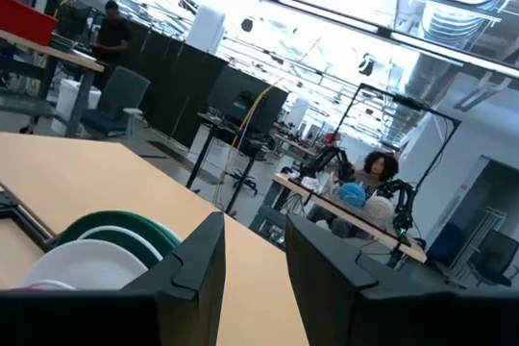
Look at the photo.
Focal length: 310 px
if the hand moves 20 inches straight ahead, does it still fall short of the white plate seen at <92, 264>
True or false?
False.
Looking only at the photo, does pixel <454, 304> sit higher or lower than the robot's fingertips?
Lower.
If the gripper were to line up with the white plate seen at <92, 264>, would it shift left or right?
Left.
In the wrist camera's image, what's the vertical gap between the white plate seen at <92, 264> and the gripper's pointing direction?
Down by 7.6 inches.
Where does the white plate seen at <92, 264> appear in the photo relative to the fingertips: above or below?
Below.
